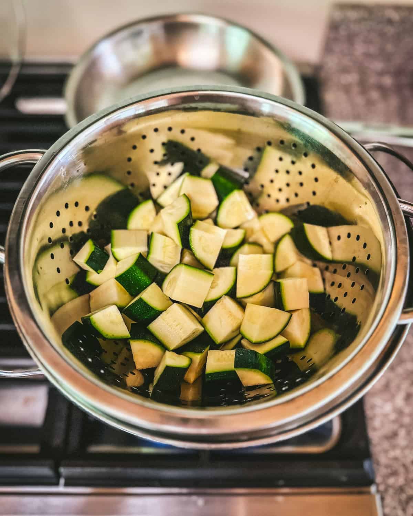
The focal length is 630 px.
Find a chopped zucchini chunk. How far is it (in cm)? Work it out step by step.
Location: (175, 327)
Endpoints: (149, 330), (200, 323)
Span in the image = √((200 − 149)² + (330 − 323)²) = 51 px
Real span ≈ 3.2 cm
Depth = focal length × real span ÷ span in the image = 630 × 3.2 ÷ 51 = 39.5 cm
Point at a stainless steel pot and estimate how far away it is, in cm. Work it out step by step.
Location: (176, 62)
Endpoints: (71, 73), (283, 54)
Span in the image = √((283 − 71)² + (73 − 54)²) = 213 px
Real span ≈ 19.4 cm
Depth = focal length × real span ÷ span in the image = 630 × 19.4 ÷ 213 = 57.4 cm
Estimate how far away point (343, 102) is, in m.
0.604
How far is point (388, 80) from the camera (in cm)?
62.0
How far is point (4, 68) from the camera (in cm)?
60.5
